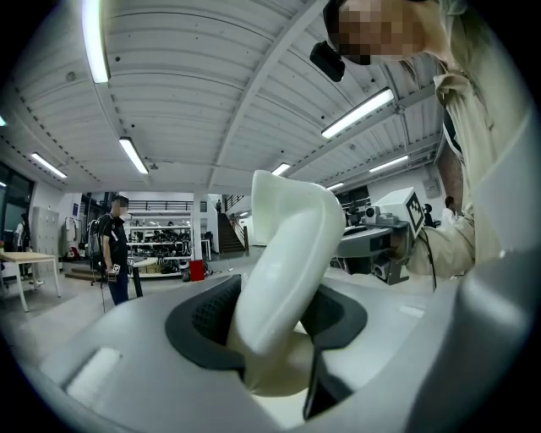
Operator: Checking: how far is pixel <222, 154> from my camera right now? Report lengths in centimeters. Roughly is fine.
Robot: 245 centimeters from the camera.
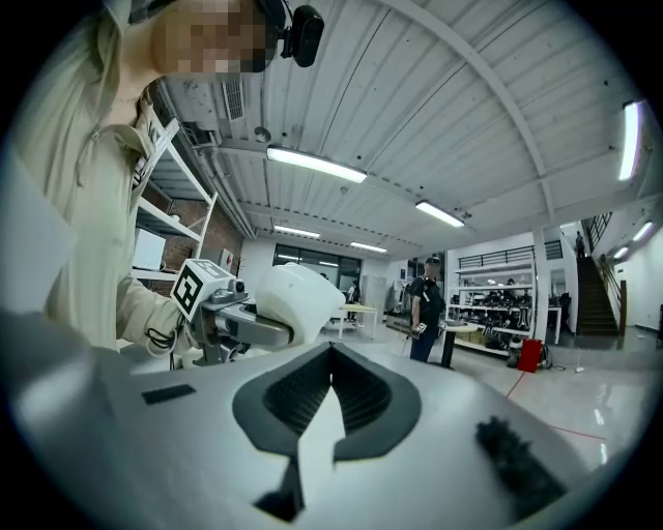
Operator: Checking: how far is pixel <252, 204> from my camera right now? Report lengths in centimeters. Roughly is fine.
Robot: 349 centimeters from the camera.
